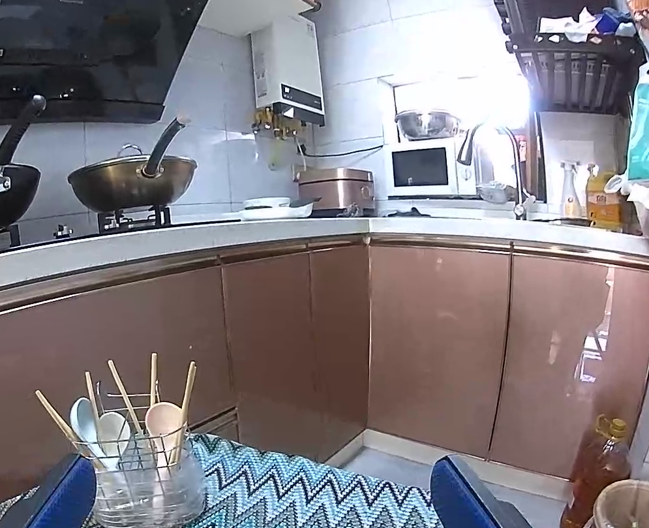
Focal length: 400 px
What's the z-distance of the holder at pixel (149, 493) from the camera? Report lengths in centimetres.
35.4 cm from the camera.
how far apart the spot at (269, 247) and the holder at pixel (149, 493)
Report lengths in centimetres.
approx 60.3 cm
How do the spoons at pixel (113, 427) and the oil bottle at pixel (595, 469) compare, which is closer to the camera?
The spoons sits closer.
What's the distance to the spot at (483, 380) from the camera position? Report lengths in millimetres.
Approximately 1080 mm.
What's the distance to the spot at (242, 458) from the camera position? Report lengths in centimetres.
Looks like 52.9 cm.
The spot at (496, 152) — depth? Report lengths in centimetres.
It's roughly 146.4 cm from the lens.
